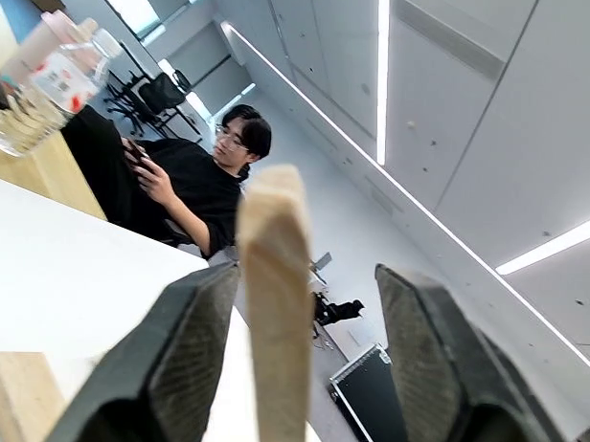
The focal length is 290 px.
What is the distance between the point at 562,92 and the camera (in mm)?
1653

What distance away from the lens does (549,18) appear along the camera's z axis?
4.936 ft

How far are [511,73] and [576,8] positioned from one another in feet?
1.528

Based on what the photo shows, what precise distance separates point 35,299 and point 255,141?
897 millimetres

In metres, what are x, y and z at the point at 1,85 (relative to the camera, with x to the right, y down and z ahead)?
(-0.395, -0.182, 0.402)

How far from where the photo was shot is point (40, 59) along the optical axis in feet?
1.419

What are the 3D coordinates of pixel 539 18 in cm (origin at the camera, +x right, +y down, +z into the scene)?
(128.2, -106.2, 154.5)

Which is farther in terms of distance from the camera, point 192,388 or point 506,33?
point 506,33

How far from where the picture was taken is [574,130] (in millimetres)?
1710

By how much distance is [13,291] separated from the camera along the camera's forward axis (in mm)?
265

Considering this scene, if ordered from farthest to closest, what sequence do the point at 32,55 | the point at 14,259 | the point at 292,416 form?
the point at 32,55 → the point at 14,259 → the point at 292,416

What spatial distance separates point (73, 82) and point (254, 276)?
513mm

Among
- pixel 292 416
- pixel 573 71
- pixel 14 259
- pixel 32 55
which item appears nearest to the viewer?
pixel 292 416

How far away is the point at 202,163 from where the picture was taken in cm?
110.6

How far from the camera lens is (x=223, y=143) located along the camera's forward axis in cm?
108.8

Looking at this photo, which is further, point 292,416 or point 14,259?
point 14,259

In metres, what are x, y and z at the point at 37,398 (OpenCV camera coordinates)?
(-0.181, 0.125, 0.196)

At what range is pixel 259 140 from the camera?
1091mm

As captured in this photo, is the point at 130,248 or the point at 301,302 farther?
the point at 130,248

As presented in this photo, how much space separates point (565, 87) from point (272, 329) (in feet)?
7.545

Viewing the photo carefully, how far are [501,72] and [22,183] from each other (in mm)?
2413

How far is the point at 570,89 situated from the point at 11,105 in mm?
2325

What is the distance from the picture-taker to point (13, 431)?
0.581ft
